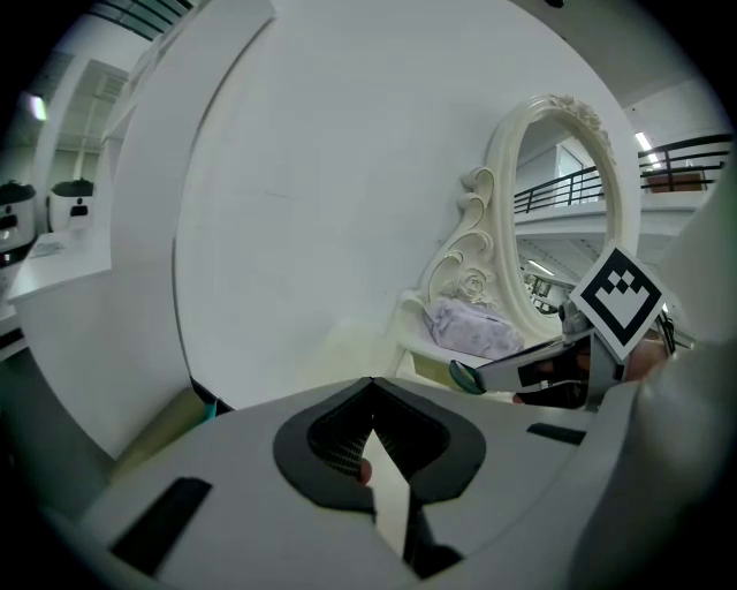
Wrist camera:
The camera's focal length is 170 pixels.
In this photo, does pixel column 334, row 133 lie less than 200 millimeters from the point the shot was taken from?
(a) No
(b) Yes
Answer: a
Distance of pixel column 517, row 189 from the lens?
(a) 1469 millimeters
(b) 275 millimeters
(c) 840 millimeters
(d) 480 millimeters
Answer: b
Give me the range from the camera to pixel column 409, row 244.
(a) 351 millimeters
(b) 240 millimeters
Answer: a
How much greater is the camera distance to pixel column 302, row 356 than to pixel column 511, row 258?
(a) 79 millimeters
(b) 366 millimeters
(c) 790 millimeters
(d) 170 millimeters
Answer: d
